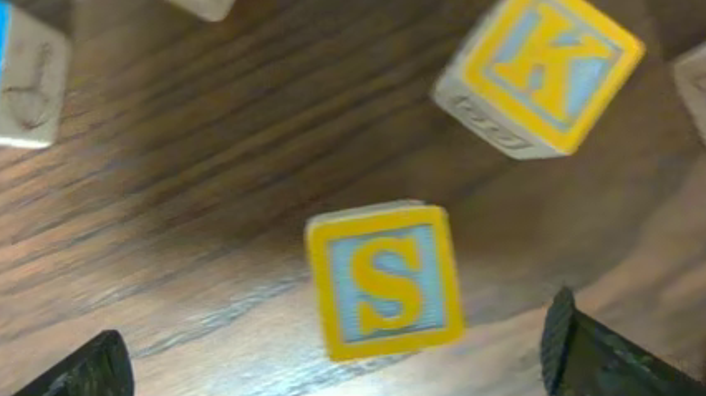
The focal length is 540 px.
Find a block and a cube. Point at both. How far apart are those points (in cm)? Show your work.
Block: pixel (541, 67), depth ≈ 11.5 cm
Cube: pixel (380, 244), depth ≈ 11.4 cm
Offset in the image plane ≈ 5.1 cm
Depth offset = 11.5 - 11.4 = 0.1 cm
Total distance = sqrt(offset in the image plane^2 + depth offset^2) = sqrt(5.1^2 + 0.1^2) = 5.1 cm
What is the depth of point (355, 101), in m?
0.14
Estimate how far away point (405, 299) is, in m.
0.11
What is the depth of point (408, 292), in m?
0.11
